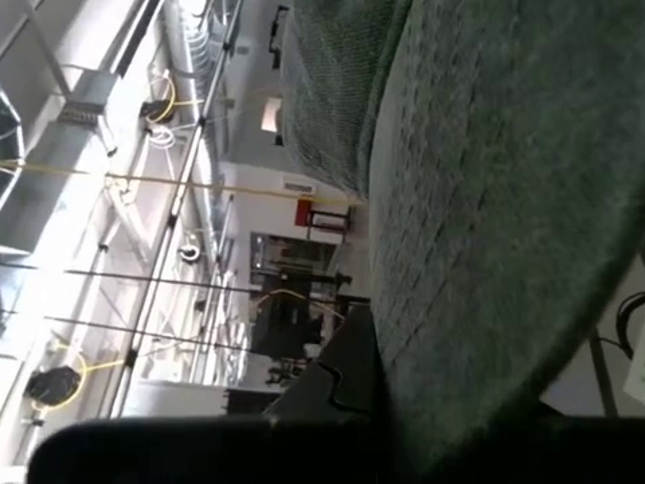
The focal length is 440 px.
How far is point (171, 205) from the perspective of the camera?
3903 mm

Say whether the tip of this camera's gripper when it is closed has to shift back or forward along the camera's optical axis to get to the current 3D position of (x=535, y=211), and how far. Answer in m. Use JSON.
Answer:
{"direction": "back", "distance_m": 0.055}

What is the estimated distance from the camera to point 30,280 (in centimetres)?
232.3

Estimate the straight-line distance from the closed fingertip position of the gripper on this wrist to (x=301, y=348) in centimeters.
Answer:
305.3

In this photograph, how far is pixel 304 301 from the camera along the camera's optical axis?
121.39 inches

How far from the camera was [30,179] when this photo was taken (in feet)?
8.096

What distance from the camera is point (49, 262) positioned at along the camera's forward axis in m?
2.423

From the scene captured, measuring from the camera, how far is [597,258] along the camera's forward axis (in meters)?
0.046

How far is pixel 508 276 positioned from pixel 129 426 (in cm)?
4.7

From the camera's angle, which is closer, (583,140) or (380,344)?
(583,140)

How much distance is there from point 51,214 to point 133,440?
2764mm

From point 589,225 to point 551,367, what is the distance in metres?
0.017

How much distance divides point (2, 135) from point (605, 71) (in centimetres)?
233.5

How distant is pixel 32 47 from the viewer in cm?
272.9

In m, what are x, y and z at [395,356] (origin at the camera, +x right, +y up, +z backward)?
(0.013, -0.021, -0.079)

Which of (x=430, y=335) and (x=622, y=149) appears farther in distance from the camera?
(x=430, y=335)

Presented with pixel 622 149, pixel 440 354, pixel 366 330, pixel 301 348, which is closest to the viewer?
pixel 622 149

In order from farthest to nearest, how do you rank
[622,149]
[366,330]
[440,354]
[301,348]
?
[301,348] > [366,330] > [440,354] > [622,149]

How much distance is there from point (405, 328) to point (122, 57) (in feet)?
12.722

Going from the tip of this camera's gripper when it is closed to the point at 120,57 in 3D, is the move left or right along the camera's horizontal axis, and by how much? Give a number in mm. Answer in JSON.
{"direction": "left", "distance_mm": 1541}

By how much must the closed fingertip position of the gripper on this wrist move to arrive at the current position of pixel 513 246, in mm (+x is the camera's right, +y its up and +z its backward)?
(11, 20, 52)

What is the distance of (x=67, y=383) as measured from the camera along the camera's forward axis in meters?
2.835

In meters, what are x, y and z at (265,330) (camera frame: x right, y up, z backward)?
(-0.390, -0.606, -3.010)

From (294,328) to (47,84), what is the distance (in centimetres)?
225.9

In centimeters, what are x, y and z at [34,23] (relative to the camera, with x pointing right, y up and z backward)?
(-174.8, 132.5, -270.0)

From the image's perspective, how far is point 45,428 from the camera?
112.49 inches

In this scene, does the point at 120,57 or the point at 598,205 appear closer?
the point at 598,205
